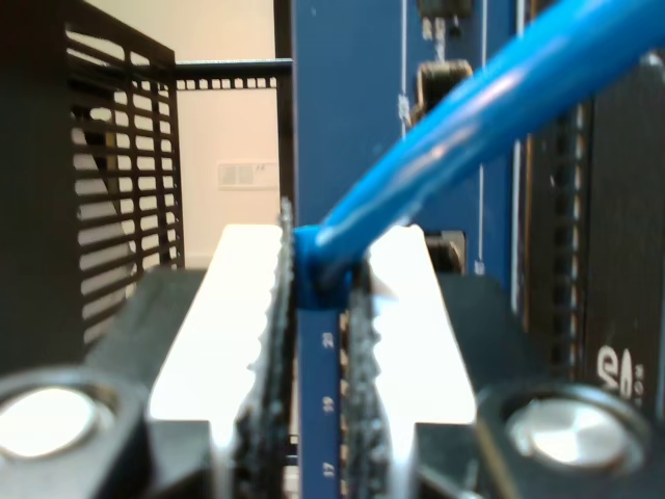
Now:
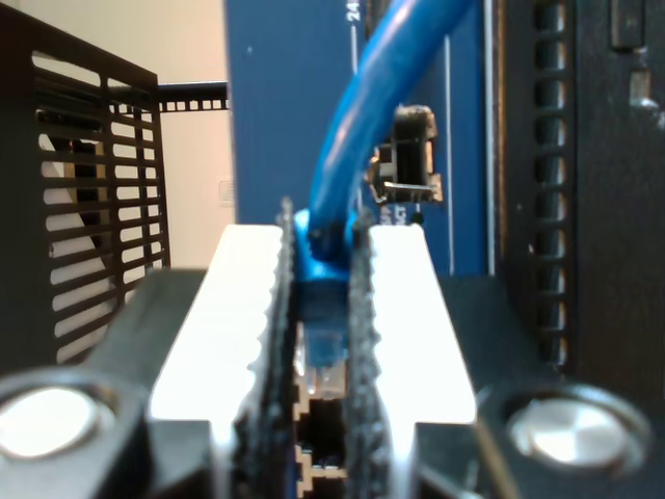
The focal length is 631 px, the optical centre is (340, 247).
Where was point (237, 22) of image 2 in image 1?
out of view
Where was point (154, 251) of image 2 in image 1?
[168, 222]
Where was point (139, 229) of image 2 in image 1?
[154, 198]
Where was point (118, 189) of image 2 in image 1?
[138, 159]
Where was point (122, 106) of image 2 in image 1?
[144, 82]
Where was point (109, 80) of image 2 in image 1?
[132, 54]
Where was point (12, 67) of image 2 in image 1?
[46, 36]
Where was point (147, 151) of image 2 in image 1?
[163, 124]
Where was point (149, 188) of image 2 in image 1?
[164, 160]
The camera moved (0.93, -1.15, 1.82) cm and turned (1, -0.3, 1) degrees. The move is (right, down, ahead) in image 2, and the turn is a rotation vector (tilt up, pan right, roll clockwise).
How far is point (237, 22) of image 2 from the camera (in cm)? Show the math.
Same point in image 1: out of view, so can't triangulate
Depth by eye ≈ 10.9 cm
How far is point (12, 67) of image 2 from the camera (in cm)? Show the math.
Same point in image 1: (46, 36)
Lens distortion: small
Without the rotation = (46, 36) rotated by (-1, 0.3, -1) degrees = (48, 54)
Disparity in x = 48 - 12 = 36 px
Pixels from centre = 48 - 340 = -292 px
Depth = (focal length × move right - pixels from centre × move ahead) / disparity = (631 × 0.93 - (-292) × 1.82) / 36 = (586.83 - (-531.44)) / 36 = 1118.27 / 36 = 31.1 cm
